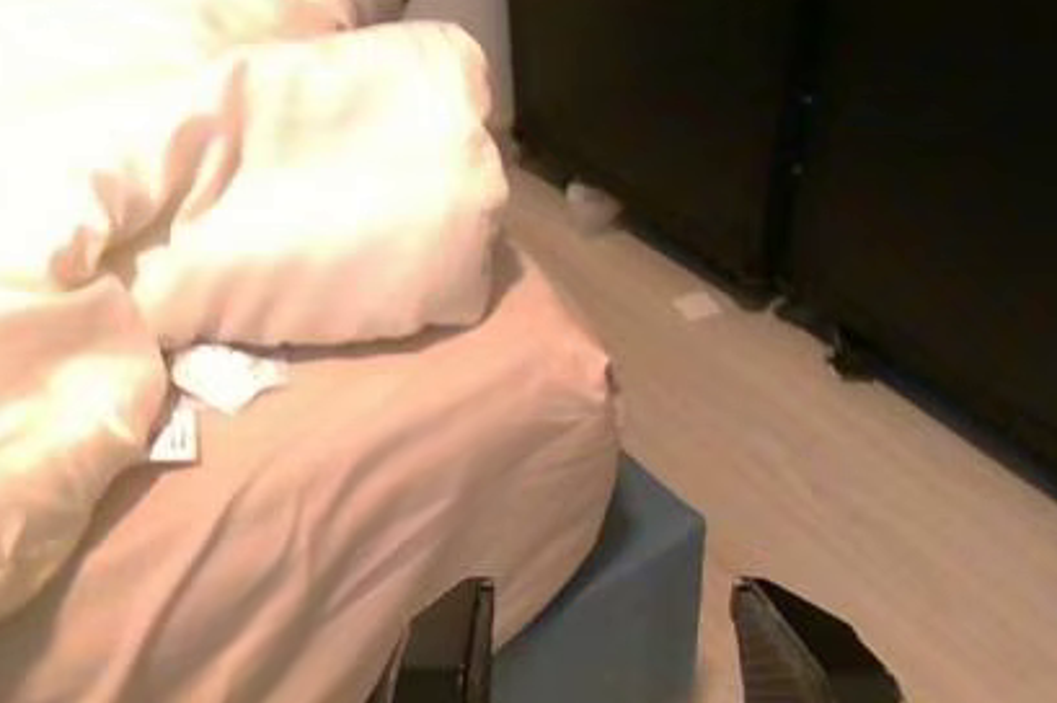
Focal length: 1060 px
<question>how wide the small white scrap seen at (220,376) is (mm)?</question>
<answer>Approximately 44 millimetres</answer>
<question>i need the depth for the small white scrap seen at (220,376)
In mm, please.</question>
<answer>Approximately 472 millimetres</answer>
